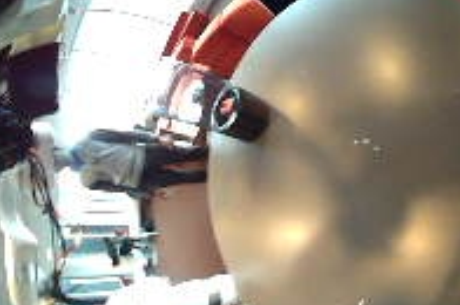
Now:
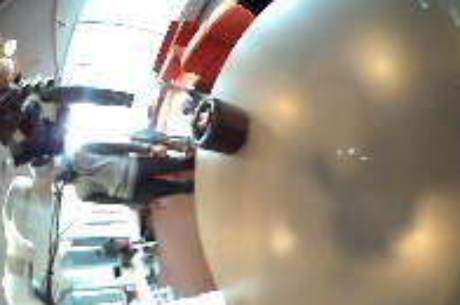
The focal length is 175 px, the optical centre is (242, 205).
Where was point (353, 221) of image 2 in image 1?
[362, 207]
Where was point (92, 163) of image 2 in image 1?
[99, 151]
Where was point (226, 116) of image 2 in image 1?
[247, 104]
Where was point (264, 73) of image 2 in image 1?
[283, 69]
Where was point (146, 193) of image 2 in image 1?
[152, 182]
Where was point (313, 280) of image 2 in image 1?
[323, 261]
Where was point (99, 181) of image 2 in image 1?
[105, 170]
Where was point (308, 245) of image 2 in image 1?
[320, 228]
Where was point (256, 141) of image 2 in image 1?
[274, 130]
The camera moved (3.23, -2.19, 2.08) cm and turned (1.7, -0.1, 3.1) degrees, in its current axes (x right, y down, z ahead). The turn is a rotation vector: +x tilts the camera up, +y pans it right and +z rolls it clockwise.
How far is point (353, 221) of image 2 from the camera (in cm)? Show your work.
In image 1: (362, 207)
Lens distortion: too large to triangulate
Estimated depth ≈ 20.7 cm
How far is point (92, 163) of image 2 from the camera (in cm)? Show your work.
In image 1: (99, 151)
Lens distortion: too large to triangulate
Estimated depth ≈ 101.1 cm
